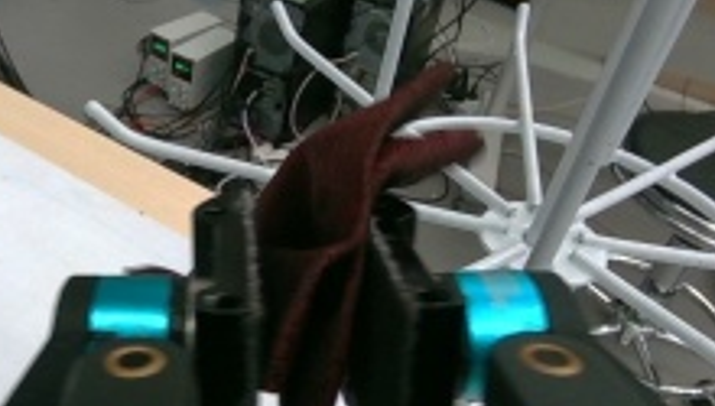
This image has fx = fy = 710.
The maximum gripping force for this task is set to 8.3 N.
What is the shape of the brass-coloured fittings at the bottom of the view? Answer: Round, ring-like.
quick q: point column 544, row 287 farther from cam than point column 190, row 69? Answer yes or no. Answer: No.
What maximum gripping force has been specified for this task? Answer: The maximum gripping force has been specified as 8.3 N.
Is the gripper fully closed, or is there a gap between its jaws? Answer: There is a gap.
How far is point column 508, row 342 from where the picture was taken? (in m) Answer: Roughly 0.074 meters.
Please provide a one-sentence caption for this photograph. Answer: A robotic gripper holds a piece of dark red fabric in front of a white metal rack in a cluttered workspace.
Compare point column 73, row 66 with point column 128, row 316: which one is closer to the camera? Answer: Point column 128, row 316.
